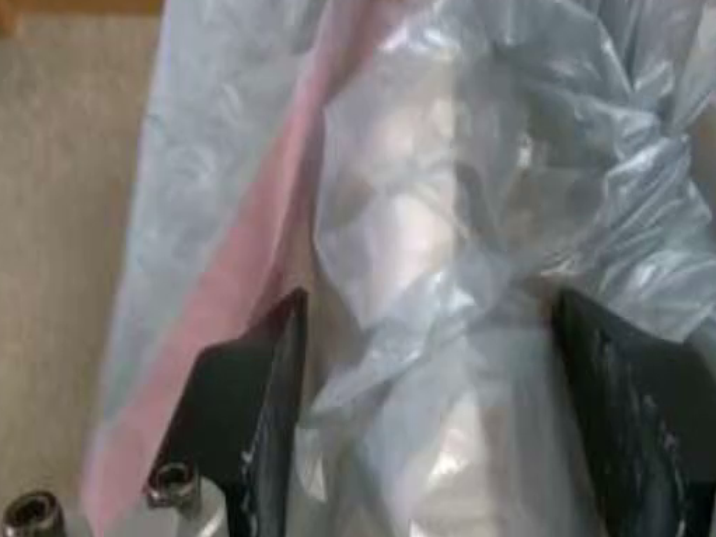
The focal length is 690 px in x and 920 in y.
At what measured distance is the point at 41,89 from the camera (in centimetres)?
41.9

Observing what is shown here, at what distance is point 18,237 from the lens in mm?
387

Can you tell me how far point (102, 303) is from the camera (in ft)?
1.238

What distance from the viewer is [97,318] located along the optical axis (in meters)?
0.374

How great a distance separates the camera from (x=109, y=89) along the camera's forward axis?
1.387 ft

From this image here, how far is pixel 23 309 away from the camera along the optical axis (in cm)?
37.3

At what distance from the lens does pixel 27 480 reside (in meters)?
0.344

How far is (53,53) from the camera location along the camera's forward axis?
42.7cm

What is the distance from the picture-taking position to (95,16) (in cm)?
43.7
